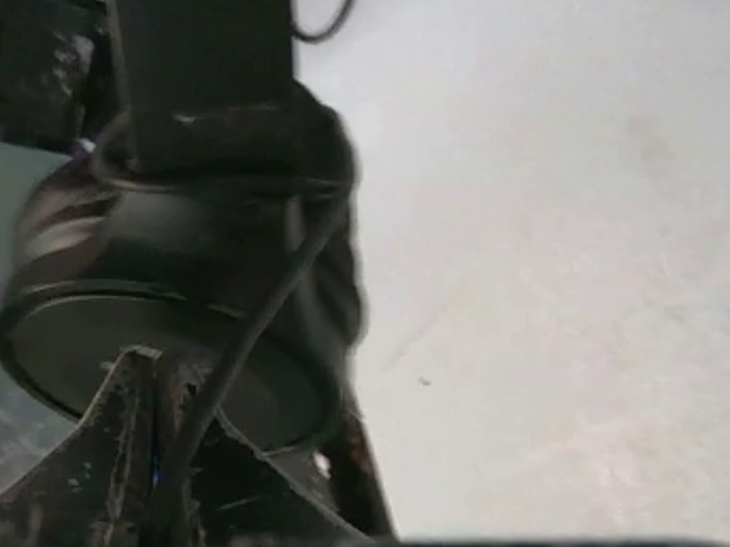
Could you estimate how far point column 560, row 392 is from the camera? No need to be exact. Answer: about 0.39 meters
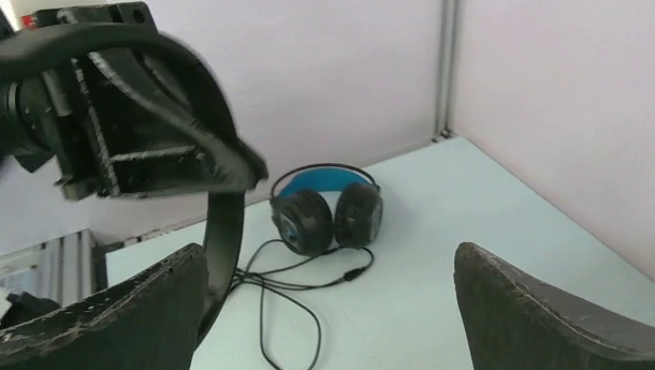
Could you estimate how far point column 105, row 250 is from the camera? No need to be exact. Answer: about 0.79 meters
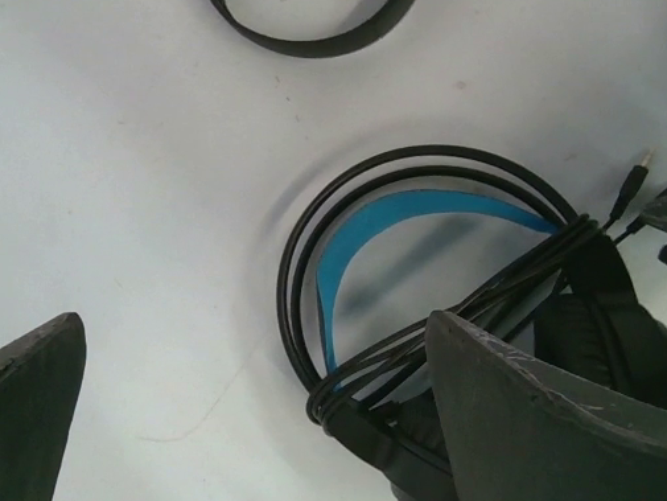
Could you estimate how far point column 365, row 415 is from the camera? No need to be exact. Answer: about 0.31 meters
